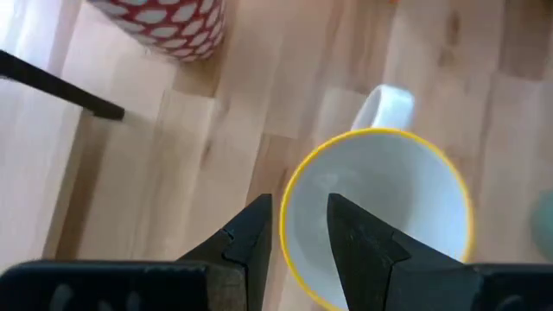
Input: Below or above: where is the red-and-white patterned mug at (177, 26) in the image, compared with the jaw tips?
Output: above
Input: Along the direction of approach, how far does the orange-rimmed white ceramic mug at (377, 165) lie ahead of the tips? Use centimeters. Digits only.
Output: 3.1
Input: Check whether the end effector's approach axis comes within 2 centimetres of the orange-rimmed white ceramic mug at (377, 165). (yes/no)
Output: no
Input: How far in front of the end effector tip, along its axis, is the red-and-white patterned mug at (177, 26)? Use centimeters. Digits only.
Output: 8.2
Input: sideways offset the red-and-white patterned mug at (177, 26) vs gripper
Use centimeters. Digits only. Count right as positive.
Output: -6.9
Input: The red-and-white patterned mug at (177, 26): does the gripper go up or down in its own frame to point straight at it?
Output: up
